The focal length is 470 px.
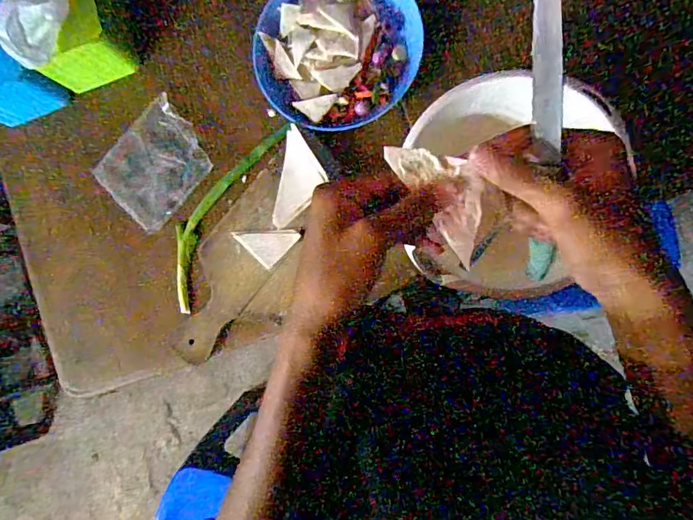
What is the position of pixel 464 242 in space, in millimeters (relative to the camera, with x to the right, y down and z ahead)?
(75, -11, 301)

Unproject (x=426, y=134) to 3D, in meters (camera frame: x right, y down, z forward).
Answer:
(0.090, -0.143, 0.540)

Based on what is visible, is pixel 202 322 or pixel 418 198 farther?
pixel 202 322

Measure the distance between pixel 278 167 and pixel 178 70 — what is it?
210 millimetres

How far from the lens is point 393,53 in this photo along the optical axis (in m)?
0.630

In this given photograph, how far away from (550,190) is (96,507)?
164.9 centimetres

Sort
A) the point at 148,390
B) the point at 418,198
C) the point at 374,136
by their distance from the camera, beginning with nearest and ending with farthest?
the point at 418,198 → the point at 374,136 → the point at 148,390

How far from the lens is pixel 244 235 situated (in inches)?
25.84

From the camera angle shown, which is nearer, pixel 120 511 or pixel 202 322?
pixel 202 322

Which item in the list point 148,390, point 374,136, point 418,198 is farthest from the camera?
point 148,390

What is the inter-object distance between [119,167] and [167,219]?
0.346ft

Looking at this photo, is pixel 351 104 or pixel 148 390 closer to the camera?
pixel 351 104

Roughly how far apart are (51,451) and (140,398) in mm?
379

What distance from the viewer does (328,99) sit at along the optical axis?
632mm

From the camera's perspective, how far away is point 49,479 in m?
1.459

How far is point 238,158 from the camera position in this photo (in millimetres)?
663

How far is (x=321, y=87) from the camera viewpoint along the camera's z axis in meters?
0.635

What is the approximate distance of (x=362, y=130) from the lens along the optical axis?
24.47 inches

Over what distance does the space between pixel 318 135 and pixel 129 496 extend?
134.6 cm

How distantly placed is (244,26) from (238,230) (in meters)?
0.281

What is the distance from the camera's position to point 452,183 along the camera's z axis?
0.294 meters

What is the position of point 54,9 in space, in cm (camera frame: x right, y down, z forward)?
(-37.6, -32.2, 60.4)

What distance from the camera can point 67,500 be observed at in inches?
56.93
